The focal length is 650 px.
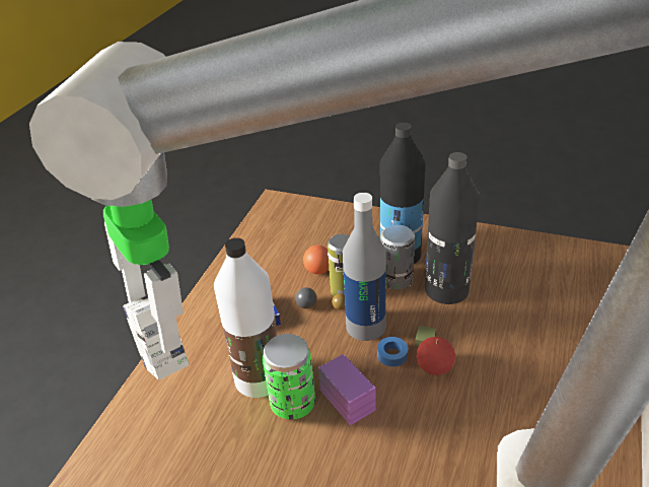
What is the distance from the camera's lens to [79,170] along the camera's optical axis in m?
0.566

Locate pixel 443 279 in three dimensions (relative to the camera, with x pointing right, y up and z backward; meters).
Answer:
(0.228, -0.069, -1.262)

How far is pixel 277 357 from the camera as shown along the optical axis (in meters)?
1.034

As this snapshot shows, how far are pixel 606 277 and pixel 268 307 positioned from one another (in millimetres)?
721

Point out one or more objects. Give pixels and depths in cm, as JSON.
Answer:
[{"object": "bottle", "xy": [451, 233], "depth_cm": 119.0}, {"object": "ball", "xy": [306, 297], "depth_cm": 128.3}, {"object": "box", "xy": [152, 341], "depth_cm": 74.7}]

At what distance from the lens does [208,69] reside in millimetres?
510

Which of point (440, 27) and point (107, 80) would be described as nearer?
point (440, 27)

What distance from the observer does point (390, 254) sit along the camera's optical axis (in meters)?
1.280

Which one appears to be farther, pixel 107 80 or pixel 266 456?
pixel 266 456

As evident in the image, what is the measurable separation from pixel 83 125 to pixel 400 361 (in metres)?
0.789

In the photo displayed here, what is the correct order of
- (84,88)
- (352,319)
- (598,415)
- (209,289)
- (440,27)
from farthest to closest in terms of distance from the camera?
(209,289) → (352,319) → (598,415) → (84,88) → (440,27)

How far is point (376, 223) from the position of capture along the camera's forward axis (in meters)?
1.516

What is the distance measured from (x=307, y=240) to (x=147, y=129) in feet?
3.114

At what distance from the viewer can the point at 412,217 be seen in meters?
1.316

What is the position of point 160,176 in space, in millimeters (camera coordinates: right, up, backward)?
(-156, 64, -619)

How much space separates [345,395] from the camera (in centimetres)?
106.2

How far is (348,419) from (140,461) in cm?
34.6

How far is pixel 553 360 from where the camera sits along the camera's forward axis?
1176 mm
